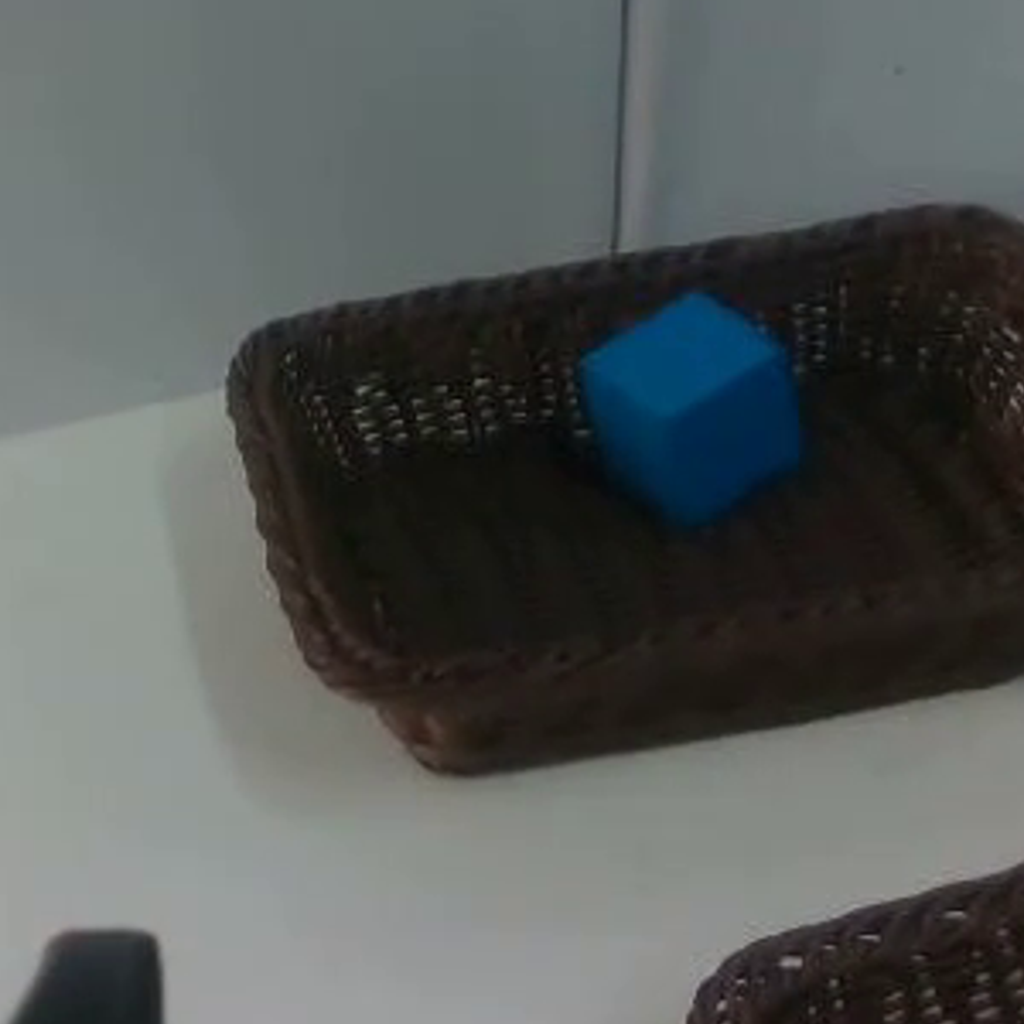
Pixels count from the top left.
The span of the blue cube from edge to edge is 7.1 centimetres.
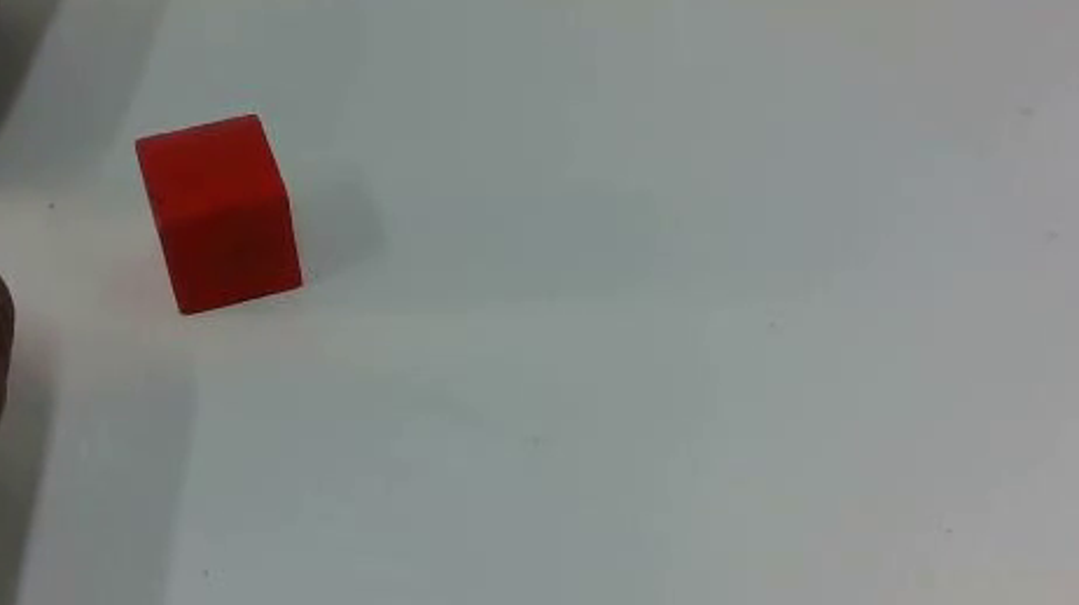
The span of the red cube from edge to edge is 4.8 centimetres.
